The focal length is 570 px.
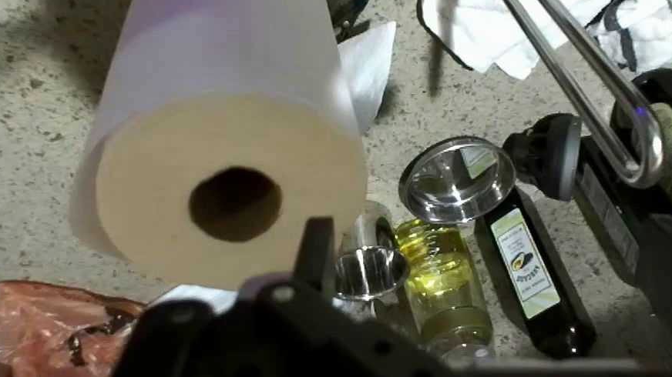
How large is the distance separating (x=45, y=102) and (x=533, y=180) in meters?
0.50

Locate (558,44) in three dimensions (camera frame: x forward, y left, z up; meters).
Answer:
(0.533, -0.217, 0.141)

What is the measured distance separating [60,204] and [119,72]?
0.43 m

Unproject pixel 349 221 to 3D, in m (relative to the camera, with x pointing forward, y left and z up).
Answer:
(0.272, -0.007, -0.016)

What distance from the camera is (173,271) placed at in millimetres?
280

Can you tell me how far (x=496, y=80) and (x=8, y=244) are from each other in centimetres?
57.1

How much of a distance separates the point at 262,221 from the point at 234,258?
2.4cm

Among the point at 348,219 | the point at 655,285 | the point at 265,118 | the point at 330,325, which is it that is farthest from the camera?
the point at 348,219

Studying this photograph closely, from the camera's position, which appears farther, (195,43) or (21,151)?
(21,151)

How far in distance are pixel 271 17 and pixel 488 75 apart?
37.1cm

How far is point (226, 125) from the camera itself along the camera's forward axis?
227 mm

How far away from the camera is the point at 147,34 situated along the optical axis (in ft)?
0.86

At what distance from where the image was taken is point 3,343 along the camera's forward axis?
2.387ft

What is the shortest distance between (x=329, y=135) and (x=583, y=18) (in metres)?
0.38

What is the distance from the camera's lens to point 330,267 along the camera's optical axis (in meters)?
0.14

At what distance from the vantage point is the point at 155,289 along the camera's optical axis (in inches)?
30.21

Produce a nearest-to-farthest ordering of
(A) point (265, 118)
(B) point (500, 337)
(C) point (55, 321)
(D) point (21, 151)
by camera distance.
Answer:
1. (A) point (265, 118)
2. (D) point (21, 151)
3. (B) point (500, 337)
4. (C) point (55, 321)

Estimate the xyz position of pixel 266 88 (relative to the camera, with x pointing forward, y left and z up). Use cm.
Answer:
(22.5, 2.7, 4.0)

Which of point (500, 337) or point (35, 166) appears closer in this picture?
point (35, 166)

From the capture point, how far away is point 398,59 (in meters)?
0.55

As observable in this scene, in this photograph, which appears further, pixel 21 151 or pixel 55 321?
pixel 55 321

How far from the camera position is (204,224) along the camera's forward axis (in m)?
0.27

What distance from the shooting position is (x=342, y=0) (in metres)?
0.50
